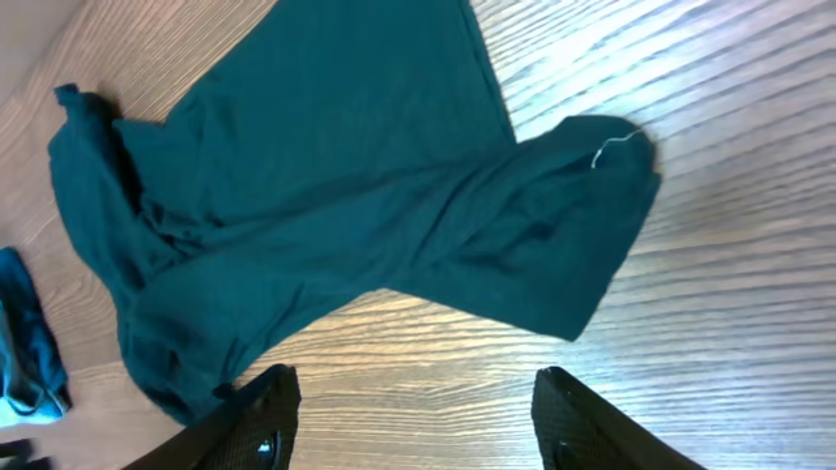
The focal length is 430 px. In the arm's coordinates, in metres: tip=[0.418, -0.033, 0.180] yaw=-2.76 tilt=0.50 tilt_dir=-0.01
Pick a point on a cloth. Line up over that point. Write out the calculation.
Cloth: pixel (332, 178)
Spot straight below the gripper: (554, 226)
Error right in the picture ≈ -0.168 m
Error up in the picture ≈ 0.018 m
Picture right, in the arm's axes = (cos(yaw), sin(yaw)) = (cos(-2.76), sin(-2.76)) = (-0.928, -0.372)
Picture up, in the arm's axes = (-sin(yaw), cos(yaw)) = (0.372, -0.928)
Move = error right × picture right + error up × picture up = -0.168 × (-0.928, -0.372) + 0.018 × (0.372, -0.928) = (0.163, 0.046) m
Target = tip + move = (0.418, -0.033) + (0.163, 0.046) = (0.581, 0.013) m
Length of the move = √(0.163² + 0.046²) = 0.169 m
Already lined up (within 0.02 m)? 0.169 ≥ 0.02, so no
